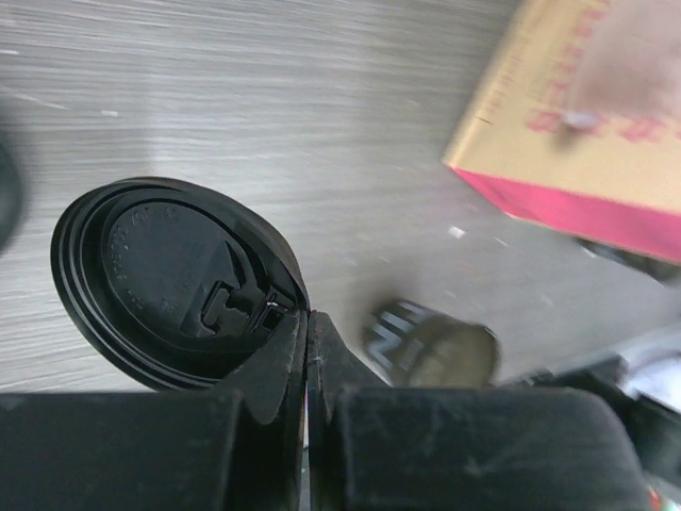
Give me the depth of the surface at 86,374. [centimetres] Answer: The surface at 86,374 sits about 30.0 centimetres away.
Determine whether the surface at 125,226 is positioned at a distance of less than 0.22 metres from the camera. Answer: yes
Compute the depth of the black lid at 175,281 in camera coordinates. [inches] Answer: I'd say 6.2 inches.
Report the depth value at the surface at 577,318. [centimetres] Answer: 59.1 centimetres from the camera.
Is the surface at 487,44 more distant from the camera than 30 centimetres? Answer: yes
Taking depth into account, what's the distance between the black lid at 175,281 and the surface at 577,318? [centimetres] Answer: Close to 56.5 centimetres.
